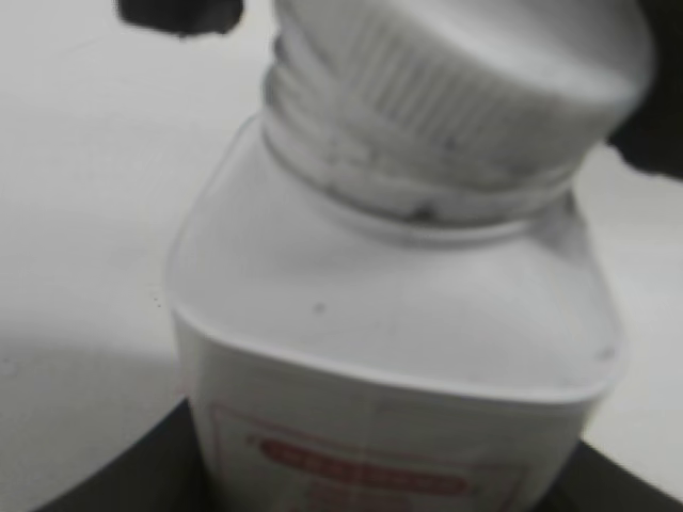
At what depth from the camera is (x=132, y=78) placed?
0.977 ft

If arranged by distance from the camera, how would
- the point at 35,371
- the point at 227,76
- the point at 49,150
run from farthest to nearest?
1. the point at 227,76
2. the point at 49,150
3. the point at 35,371

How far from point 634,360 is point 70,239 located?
0.208 metres

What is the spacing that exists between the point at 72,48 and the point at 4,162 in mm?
123

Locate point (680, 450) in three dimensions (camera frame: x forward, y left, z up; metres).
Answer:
(0.160, -0.102, -0.064)

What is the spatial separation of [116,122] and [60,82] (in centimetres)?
5.1

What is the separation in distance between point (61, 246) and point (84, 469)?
3.47 inches

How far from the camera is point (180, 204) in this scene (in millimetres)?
220

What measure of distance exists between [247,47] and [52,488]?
0.294 m

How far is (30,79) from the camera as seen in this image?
280mm

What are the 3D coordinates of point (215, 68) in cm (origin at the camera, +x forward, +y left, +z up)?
(32.2, 7.7, 10.3)

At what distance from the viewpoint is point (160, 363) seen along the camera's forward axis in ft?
0.527

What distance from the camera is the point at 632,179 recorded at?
11.29 inches

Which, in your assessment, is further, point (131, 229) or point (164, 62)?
point (164, 62)

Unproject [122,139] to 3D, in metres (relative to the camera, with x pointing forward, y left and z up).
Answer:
(0.250, 0.104, 0.047)

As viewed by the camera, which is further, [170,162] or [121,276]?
[170,162]

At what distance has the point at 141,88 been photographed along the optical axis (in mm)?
291

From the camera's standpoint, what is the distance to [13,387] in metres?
0.148

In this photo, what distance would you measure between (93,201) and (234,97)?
11.3 centimetres

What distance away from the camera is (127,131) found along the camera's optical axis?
0.256m

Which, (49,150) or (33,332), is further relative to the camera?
(49,150)

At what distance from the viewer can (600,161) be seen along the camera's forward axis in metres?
0.299

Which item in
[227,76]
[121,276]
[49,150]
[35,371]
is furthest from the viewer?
[227,76]
